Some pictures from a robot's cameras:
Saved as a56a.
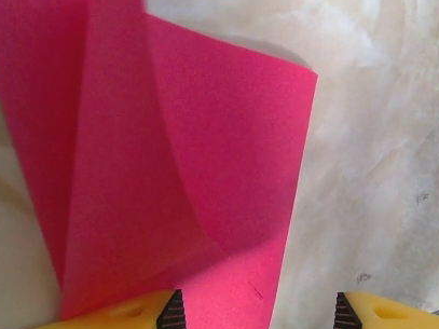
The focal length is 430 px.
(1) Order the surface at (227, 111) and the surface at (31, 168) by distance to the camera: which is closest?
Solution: the surface at (31, 168)
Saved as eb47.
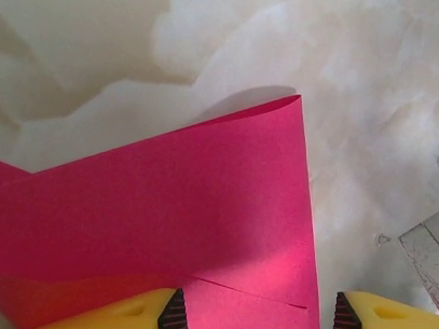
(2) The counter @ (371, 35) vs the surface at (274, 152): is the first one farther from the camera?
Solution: yes
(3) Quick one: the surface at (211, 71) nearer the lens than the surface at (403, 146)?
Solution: yes
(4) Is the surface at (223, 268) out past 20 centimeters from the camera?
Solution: no
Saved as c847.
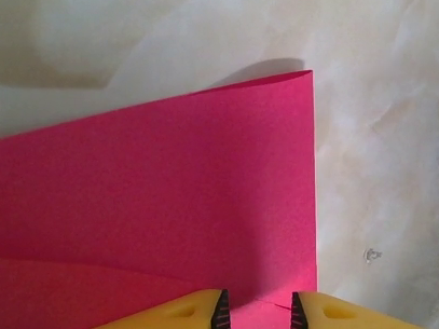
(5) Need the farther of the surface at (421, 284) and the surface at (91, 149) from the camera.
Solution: the surface at (421, 284)
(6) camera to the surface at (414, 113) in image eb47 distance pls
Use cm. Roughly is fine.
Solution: 15 centimeters
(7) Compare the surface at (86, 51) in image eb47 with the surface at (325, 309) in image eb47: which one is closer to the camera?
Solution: the surface at (86, 51) in image eb47
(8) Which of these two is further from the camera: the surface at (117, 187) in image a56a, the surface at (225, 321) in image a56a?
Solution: the surface at (225, 321) in image a56a
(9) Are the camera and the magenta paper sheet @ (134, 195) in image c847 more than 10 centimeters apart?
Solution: no
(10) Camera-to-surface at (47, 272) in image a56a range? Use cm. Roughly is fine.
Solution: 8 centimeters
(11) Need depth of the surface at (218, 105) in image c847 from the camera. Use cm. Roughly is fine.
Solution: 8 centimeters
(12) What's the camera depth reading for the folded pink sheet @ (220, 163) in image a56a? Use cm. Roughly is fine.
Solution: 9 centimeters
